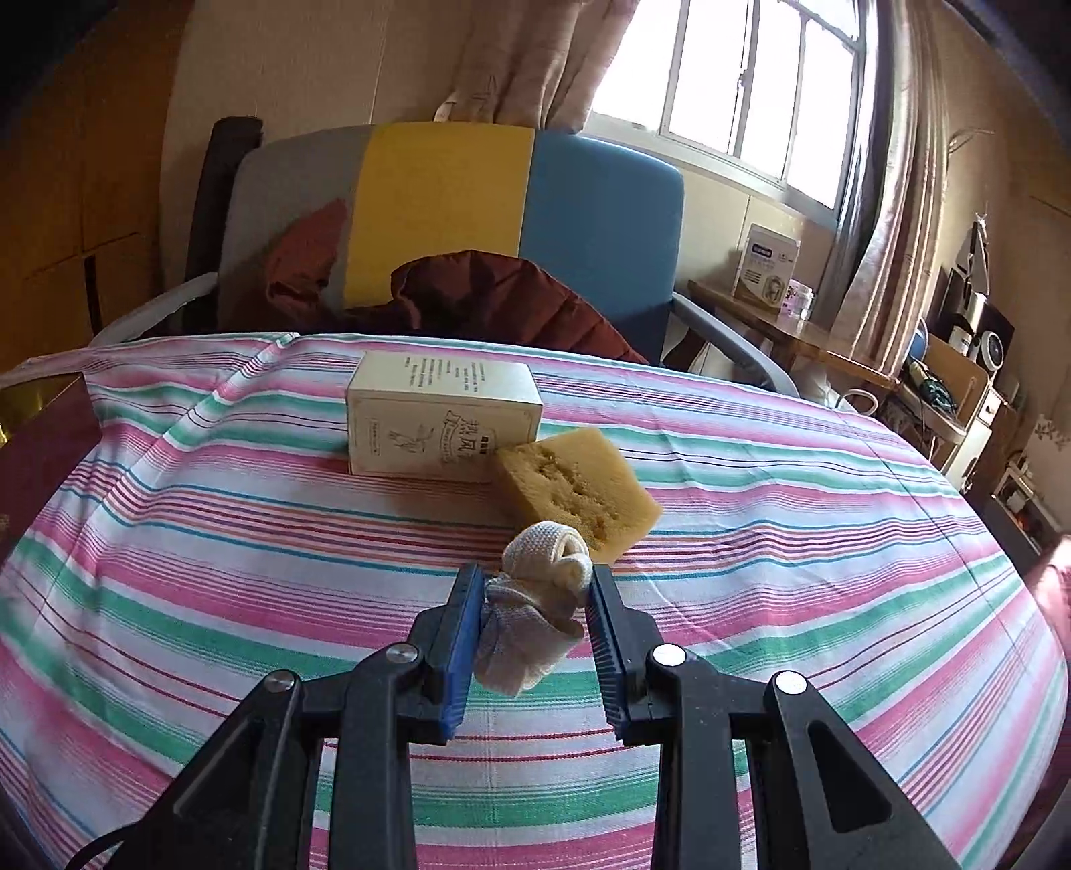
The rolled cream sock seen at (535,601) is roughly 2.5 centimetres across.
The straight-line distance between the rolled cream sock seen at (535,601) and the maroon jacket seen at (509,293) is 48.2 centimetres.
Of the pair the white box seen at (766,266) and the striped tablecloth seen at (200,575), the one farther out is the white box.
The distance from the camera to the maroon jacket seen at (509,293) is 51.0 centimetres.
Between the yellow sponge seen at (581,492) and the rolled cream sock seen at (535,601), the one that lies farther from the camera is the yellow sponge.
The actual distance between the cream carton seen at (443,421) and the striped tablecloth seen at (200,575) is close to 13.7 centimetres.
